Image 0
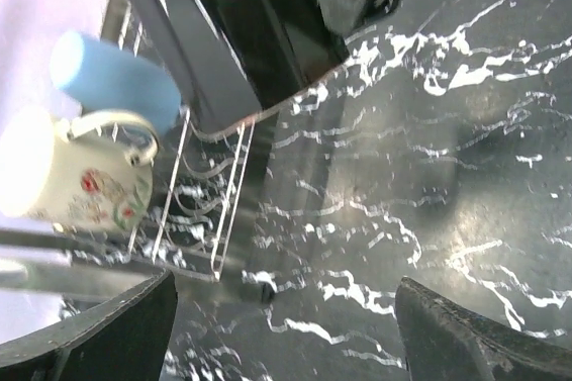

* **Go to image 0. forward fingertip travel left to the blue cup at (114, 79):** 26.9 cm
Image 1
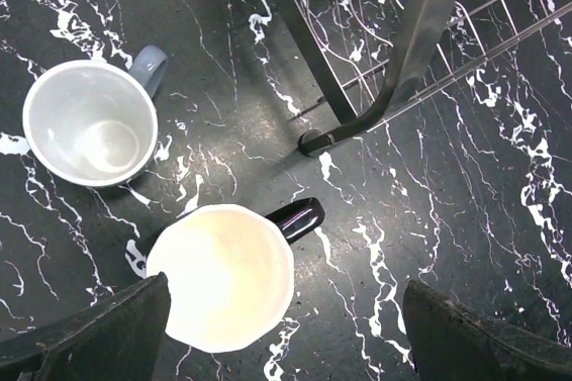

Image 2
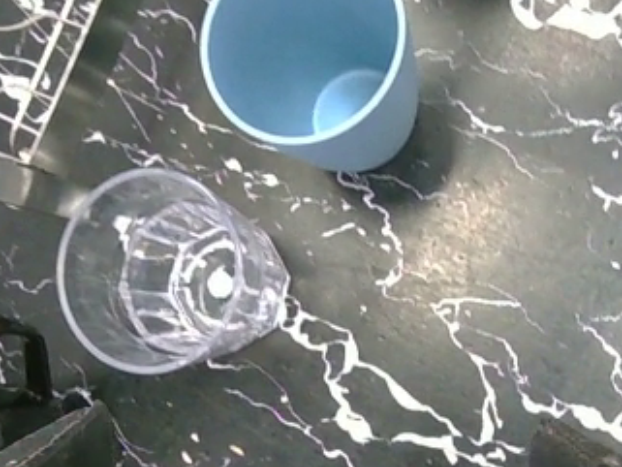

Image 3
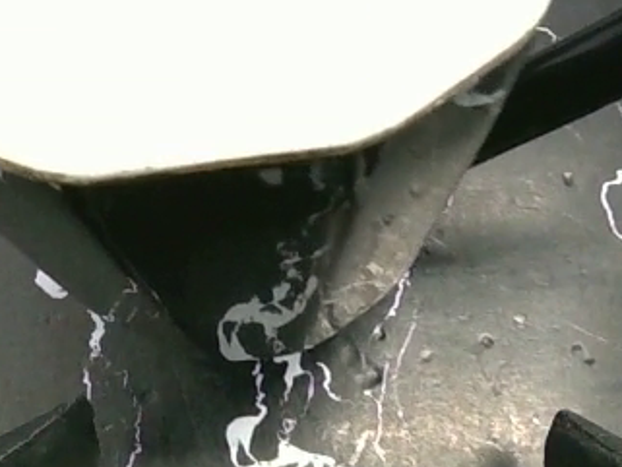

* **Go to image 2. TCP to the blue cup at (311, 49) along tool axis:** 24.1 cm
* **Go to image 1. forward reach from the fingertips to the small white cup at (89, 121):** 16.2 cm
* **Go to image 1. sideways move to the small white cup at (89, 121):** 14.2 cm left
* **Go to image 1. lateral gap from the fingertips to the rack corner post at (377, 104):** 4.8 cm right
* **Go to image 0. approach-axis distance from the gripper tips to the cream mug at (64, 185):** 18.3 cm
